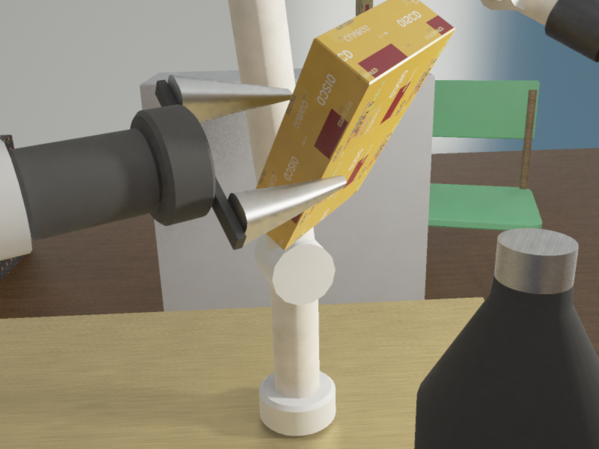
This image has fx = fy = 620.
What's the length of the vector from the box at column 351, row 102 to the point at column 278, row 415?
0.375 m

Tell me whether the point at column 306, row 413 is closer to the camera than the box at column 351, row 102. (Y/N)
N

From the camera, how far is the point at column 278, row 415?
0.605 m

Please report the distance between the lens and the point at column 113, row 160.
0.316 m

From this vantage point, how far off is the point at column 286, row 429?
0.607 m

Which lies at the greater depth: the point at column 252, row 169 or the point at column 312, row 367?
the point at column 252, row 169

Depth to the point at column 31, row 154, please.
0.304 m

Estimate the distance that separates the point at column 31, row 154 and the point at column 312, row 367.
0.379 m

